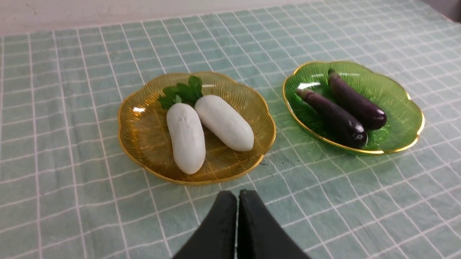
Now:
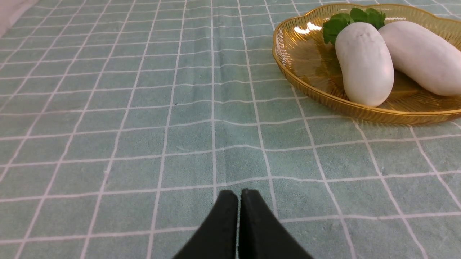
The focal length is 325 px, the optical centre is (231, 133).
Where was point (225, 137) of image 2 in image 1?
[90, 221]
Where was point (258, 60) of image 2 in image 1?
[110, 132]
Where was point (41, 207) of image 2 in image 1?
out of view
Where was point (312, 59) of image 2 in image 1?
[153, 127]
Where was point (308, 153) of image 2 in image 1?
[154, 219]
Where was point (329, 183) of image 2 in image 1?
[168, 241]
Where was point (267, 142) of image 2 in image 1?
[123, 215]
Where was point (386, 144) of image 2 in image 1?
[204, 199]
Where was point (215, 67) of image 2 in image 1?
[72, 145]
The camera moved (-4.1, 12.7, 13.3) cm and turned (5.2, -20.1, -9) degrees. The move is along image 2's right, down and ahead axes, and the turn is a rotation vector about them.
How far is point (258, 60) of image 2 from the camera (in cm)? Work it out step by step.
Same point in image 1: (110, 132)
Lens distortion: small
Without the rotation = (110, 132) rotated by (-5.2, 20.1, 9) degrees = (228, 152)
Shift in y = 152 - 60 = 92 px
Pixels from centre = 152 - 133 = 19 px
Depth = (focal length · move down - pixels from centre · move ahead) / shift = (325 · 12.7 - 19 · 13.3) / 92 = (4127.5 - 252.7) / 92 = 3874.8 / 92 = 42.1 cm
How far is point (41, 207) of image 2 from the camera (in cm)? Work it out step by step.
Same point in image 1: out of view, so can't triangulate
Depth ≈ 26.0 cm
